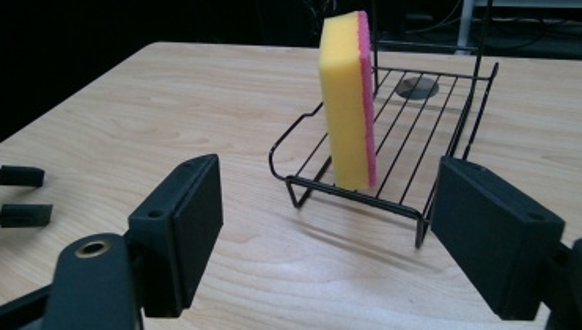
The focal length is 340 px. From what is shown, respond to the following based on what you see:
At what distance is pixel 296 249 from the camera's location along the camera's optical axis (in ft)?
0.908

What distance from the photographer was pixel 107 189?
15.32 inches

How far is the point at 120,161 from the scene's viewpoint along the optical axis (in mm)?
424

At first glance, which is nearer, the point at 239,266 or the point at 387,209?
the point at 387,209

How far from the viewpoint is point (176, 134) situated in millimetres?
438

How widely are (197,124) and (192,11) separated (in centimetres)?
117.7

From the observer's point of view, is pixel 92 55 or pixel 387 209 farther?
pixel 92 55

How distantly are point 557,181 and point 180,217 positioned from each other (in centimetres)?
31.3

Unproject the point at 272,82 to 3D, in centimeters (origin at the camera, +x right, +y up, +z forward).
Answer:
(-2.5, 11.7, 48.5)

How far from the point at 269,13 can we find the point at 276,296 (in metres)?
1.500

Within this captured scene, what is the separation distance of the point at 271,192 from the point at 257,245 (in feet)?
0.195

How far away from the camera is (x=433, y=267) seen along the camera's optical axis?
24.1cm

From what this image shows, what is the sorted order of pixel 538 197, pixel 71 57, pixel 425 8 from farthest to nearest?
pixel 425 8 → pixel 71 57 → pixel 538 197

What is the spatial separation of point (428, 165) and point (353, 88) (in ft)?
0.494

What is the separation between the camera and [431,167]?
1.019ft

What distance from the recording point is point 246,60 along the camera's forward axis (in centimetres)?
55.3

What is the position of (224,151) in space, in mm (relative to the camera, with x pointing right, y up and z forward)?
(-76, 15, 392)

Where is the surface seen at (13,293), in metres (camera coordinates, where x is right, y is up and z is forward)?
(-0.248, -0.115, 0.310)

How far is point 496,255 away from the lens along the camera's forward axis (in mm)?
72

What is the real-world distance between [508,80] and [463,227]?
14.73 inches

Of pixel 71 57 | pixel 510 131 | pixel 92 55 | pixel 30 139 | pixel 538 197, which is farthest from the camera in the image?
pixel 92 55

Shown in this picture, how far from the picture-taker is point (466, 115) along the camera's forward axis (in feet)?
1.137
